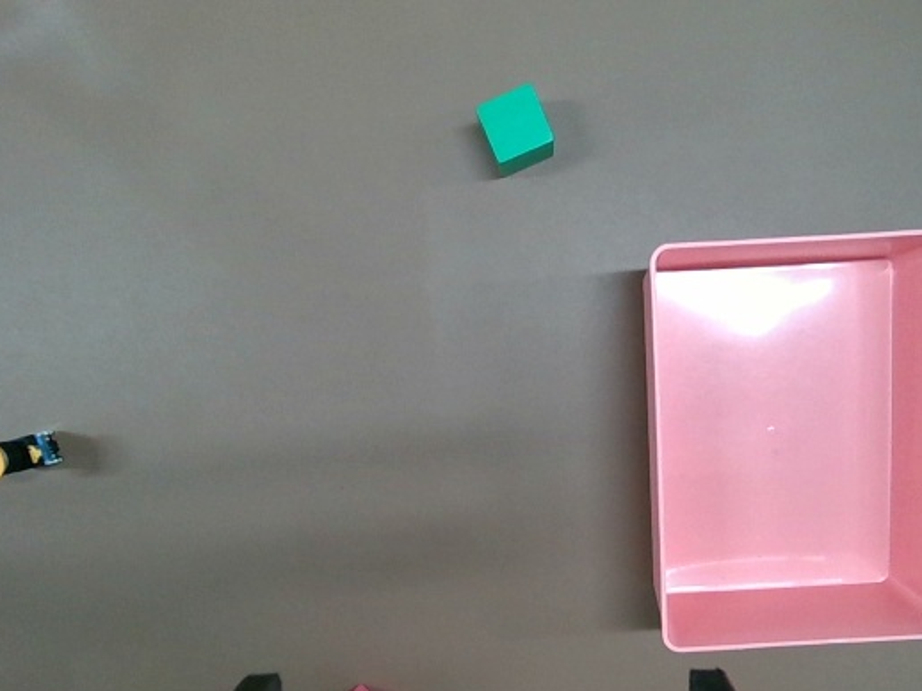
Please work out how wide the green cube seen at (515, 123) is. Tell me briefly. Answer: I'd put it at 4.9 centimeters.
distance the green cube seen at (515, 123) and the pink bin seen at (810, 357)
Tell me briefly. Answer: It's about 32.8 centimeters.
